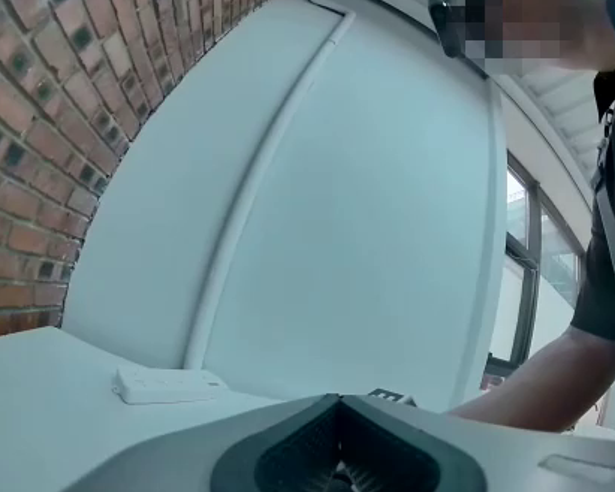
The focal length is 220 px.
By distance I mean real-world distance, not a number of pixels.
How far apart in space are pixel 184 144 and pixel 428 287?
859 millimetres

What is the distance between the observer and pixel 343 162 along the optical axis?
0.691 metres

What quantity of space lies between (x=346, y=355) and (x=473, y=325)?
53.5 centimetres

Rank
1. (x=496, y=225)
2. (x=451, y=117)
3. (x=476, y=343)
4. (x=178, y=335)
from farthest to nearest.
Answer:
1. (x=451, y=117)
2. (x=496, y=225)
3. (x=476, y=343)
4. (x=178, y=335)

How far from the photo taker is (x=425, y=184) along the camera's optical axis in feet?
2.480

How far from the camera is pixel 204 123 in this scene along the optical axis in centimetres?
62.4

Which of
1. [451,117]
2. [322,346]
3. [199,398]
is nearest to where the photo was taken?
[199,398]

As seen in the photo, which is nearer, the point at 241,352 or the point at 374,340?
the point at 241,352

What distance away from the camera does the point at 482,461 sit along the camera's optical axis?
3.2cm

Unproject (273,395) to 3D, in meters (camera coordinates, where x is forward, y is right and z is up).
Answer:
(0.506, -0.098, -0.382)

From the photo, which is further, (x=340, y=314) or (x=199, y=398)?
(x=340, y=314)

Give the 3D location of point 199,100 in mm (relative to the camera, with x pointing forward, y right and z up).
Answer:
(637, -335, 454)

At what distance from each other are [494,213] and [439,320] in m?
0.570

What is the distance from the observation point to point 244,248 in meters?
0.576

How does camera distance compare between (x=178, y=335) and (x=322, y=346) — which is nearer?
(x=178, y=335)

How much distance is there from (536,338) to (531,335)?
0.937ft

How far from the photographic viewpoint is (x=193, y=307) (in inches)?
20.21

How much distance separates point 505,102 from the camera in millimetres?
1119

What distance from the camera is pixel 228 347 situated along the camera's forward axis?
51.4cm

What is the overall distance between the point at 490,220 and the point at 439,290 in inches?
17.83

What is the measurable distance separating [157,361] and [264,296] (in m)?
0.314

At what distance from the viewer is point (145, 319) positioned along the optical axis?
483mm

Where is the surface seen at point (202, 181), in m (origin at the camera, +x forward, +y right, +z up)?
(0.587, -0.277, 0.175)
